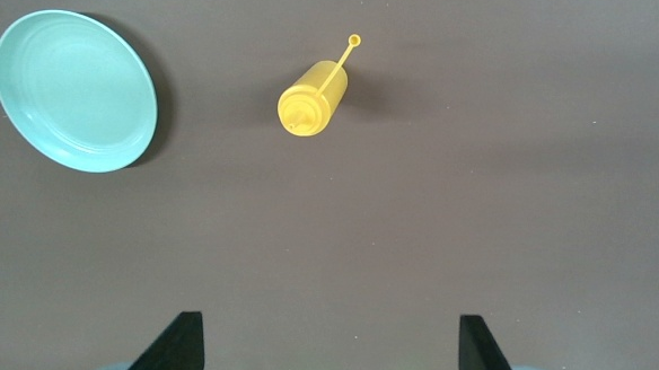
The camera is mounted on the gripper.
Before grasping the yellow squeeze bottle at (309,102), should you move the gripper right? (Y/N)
N

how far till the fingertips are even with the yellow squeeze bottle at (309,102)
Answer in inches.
Around 8.8 inches to go.

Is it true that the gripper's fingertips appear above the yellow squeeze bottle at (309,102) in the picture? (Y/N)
N.

